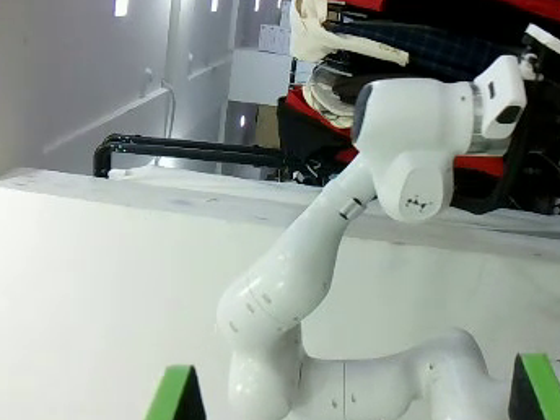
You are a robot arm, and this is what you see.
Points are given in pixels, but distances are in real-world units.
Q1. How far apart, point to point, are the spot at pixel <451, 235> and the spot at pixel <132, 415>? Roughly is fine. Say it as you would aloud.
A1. Five feet.

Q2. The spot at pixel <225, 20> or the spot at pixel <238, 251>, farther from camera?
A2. The spot at pixel <225, 20>.

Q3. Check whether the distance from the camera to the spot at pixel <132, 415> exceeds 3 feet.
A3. Yes.

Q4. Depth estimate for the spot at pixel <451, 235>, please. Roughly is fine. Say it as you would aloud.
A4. Seven feet.

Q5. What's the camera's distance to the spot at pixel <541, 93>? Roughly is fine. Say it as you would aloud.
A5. Two feet.

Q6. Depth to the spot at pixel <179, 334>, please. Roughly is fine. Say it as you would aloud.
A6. Seven feet.

